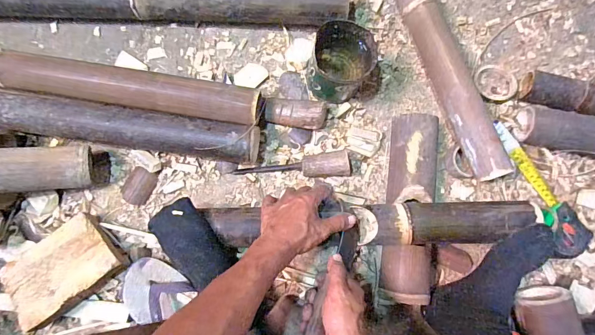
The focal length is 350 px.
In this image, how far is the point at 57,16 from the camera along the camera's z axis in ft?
2.159

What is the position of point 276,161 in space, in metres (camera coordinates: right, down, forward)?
(-0.038, -0.010, 0.630)

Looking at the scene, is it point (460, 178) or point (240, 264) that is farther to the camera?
point (460, 178)

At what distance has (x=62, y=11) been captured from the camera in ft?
2.147

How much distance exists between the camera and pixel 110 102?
59.9 cm

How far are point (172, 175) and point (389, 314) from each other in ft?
1.469

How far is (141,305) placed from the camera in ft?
1.922

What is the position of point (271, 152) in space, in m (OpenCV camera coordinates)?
(-0.046, -0.027, 0.632)

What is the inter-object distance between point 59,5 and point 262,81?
0.397m

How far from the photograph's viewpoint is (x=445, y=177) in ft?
2.038

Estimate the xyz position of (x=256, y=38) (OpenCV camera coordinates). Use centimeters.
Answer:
(-7.7, -24.0, 66.1)

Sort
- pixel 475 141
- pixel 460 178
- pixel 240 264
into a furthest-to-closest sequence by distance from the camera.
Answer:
pixel 460 178 > pixel 475 141 > pixel 240 264

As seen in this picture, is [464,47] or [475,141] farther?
[464,47]

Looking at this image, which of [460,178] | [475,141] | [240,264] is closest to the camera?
[240,264]

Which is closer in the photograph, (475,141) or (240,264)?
(240,264)

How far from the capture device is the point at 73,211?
2.046 ft

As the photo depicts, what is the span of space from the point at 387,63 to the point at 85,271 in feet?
2.021

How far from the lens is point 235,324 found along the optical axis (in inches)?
14.11

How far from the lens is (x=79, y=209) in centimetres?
62.4

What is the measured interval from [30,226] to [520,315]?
0.799 meters

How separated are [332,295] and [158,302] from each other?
293 millimetres

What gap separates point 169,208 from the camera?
0.535 m

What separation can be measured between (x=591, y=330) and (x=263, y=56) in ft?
2.203
